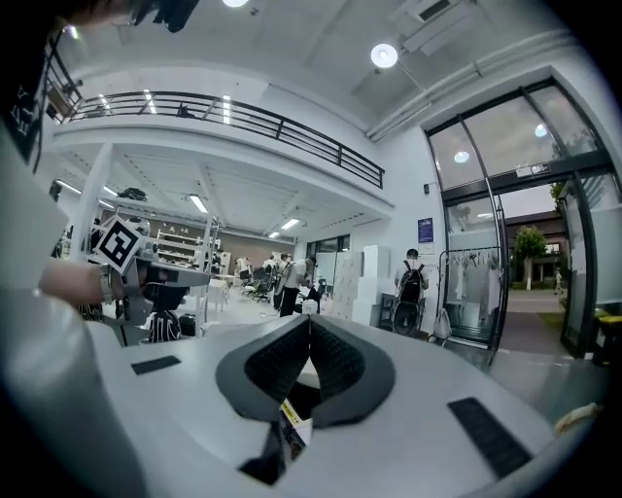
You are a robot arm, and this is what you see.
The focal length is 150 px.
Point (x=429, y=134) lies at roughly 8 feet from the camera.
Out of point (x=287, y=306) and point (x=194, y=125), the one further from the camera is point (x=287, y=306).
distance from point (x=348, y=231) to point (x=384, y=282) is roughly 6 feet
Comparing point (x=441, y=247) and point (x=348, y=231), the smaller distance from the camera belongs to point (x=441, y=247).
